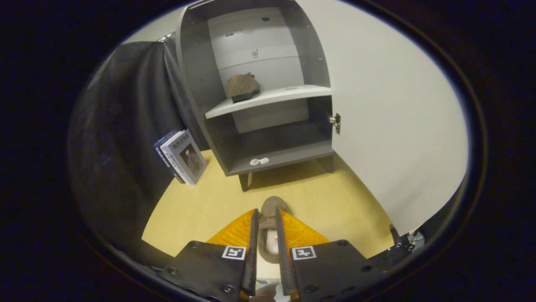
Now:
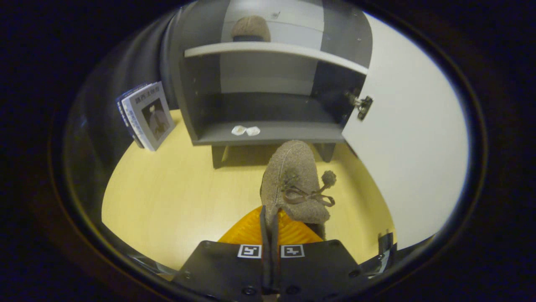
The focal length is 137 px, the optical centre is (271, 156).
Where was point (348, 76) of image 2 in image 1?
[323, 100]
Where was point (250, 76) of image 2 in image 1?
[256, 116]
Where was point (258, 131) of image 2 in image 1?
[267, 160]
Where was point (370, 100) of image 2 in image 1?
[338, 116]
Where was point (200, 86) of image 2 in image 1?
[221, 135]
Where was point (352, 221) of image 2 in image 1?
[359, 218]
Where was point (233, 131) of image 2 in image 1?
[251, 163]
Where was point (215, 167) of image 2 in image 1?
[243, 190]
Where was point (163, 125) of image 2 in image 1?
[198, 164]
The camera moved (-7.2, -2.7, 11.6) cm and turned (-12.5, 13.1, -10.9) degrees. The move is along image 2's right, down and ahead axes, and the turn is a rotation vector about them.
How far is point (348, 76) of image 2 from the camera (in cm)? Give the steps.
Match in image 1: (323, 100)
Lens distortion: too large to triangulate
Depth by eye ≈ 25.9 cm
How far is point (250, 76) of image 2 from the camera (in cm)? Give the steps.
Match in image 1: (256, 116)
Lens distortion: too large to triangulate
Depth by eye ≈ 43.9 cm
